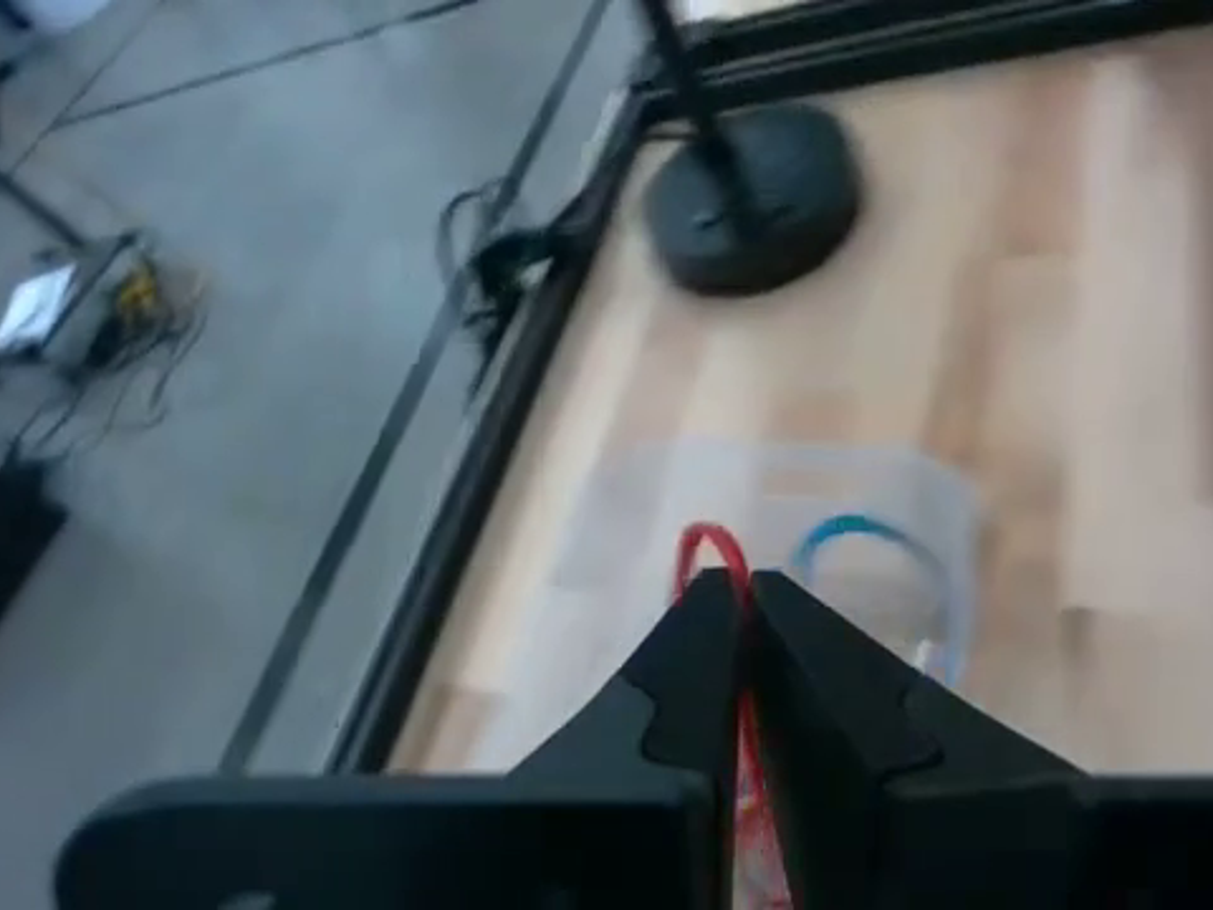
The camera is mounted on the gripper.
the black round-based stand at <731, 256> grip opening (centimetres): 11.5
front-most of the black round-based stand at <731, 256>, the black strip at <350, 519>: black round-based stand
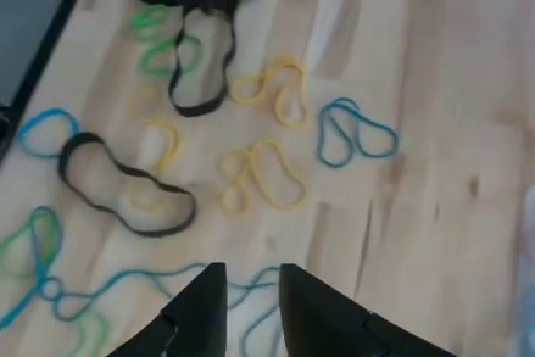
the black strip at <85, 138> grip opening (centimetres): 5.0
